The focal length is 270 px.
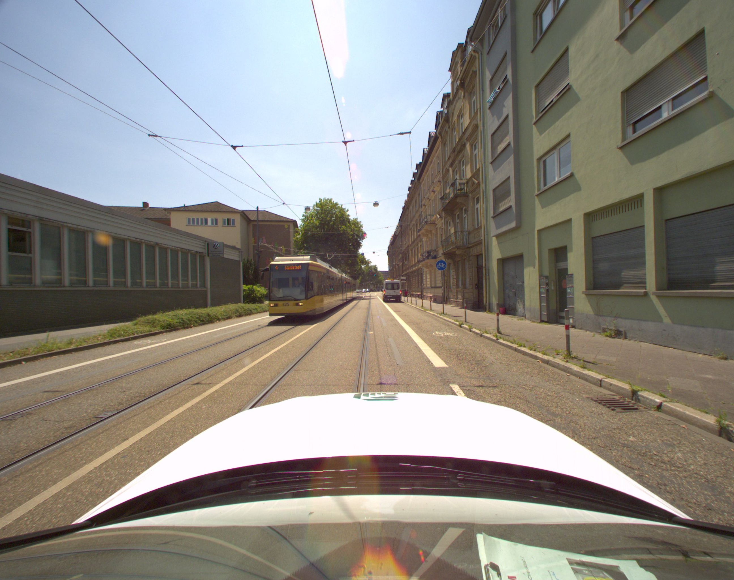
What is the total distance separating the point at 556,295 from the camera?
401 inches

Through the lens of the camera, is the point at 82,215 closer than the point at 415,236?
Yes

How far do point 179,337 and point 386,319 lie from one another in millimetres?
8537

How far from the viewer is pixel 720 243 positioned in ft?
17.2

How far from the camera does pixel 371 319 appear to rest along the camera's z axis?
554 inches

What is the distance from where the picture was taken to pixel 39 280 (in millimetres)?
11232

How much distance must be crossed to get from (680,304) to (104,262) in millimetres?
21975

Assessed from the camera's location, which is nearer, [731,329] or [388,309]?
[731,329]

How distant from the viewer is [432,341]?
7898 mm

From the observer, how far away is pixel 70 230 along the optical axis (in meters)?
12.5

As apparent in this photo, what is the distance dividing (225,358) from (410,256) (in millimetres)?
40204

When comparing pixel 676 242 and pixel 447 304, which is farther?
pixel 447 304

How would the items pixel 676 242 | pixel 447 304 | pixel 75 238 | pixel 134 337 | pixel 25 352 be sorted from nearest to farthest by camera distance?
pixel 676 242
pixel 25 352
pixel 134 337
pixel 75 238
pixel 447 304

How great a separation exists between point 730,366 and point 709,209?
2.98 meters

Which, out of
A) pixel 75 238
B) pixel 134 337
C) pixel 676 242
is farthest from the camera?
pixel 75 238

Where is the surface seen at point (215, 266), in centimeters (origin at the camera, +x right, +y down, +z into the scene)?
(-1369, -184, 2396)

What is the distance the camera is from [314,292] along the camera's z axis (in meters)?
14.2

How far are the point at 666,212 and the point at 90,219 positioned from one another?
21621 mm

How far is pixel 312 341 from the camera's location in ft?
27.1

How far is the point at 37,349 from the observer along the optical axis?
7511 mm

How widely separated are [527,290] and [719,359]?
647 cm

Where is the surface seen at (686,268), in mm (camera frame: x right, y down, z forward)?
(6660, -406, 5819)

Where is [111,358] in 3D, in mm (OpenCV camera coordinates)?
(-6370, 1697, 6709)
